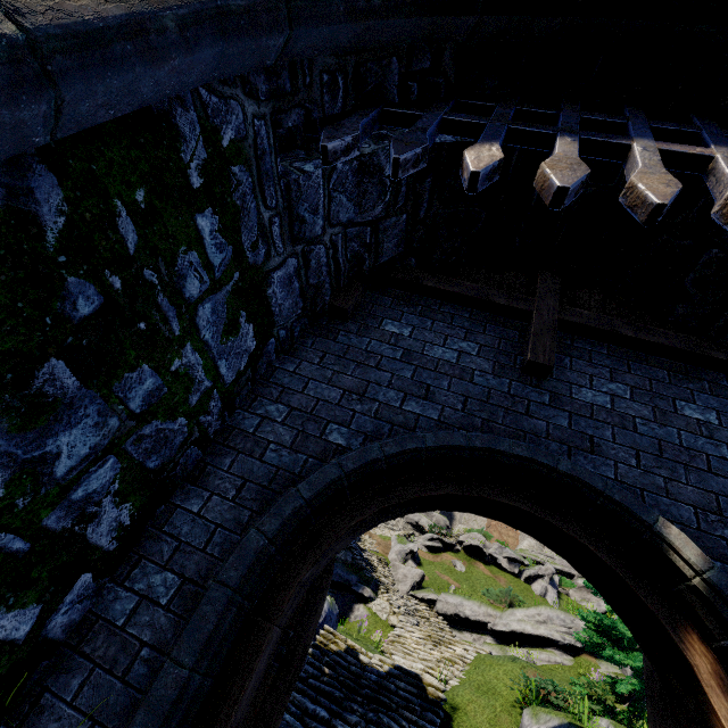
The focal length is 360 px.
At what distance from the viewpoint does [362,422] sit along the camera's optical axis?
325cm

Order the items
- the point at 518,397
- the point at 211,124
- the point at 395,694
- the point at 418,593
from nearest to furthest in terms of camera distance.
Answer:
1. the point at 211,124
2. the point at 518,397
3. the point at 395,694
4. the point at 418,593

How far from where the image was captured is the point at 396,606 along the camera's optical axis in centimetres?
1853

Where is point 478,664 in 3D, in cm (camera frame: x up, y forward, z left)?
(-1133, 1370, -430)

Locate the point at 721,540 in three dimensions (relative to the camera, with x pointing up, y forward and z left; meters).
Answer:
(-1.29, 2.66, -2.62)

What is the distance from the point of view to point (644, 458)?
10.1 feet

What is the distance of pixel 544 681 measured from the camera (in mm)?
11281

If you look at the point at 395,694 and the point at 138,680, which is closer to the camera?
the point at 138,680

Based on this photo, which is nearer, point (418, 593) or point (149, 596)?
point (149, 596)

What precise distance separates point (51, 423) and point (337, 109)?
2799 mm

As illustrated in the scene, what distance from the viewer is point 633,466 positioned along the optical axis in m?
3.03

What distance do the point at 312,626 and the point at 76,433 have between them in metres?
2.18

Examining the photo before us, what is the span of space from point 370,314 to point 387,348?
0.56 m

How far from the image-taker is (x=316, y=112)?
2689 mm

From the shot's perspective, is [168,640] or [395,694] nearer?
[168,640]

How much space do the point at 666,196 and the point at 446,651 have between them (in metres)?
18.5

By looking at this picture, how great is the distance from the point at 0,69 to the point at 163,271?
109cm

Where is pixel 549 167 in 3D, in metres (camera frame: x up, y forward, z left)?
(1.19, 2.20, -1.12)

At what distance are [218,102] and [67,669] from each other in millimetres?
3412

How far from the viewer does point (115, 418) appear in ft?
6.84

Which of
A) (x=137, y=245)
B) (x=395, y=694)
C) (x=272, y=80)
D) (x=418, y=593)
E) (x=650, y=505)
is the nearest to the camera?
(x=137, y=245)

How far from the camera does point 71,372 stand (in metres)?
1.76

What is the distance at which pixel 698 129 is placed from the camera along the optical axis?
2.75 metres
